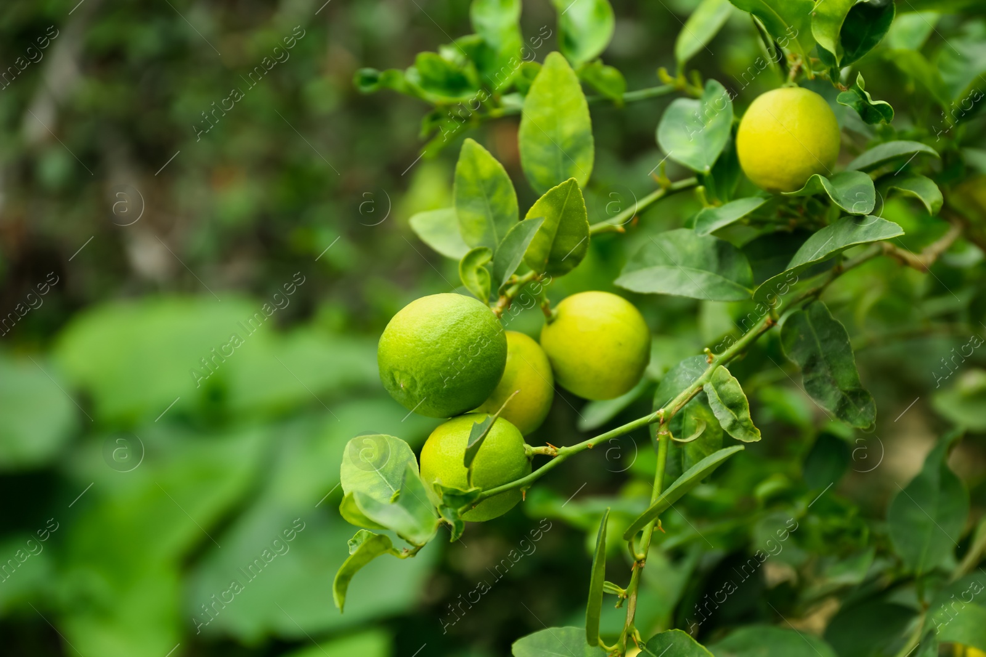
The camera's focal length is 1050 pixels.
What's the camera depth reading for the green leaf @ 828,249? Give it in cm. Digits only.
35.4

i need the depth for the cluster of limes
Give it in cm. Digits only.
37.4

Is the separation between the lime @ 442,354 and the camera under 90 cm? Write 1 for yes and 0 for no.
1

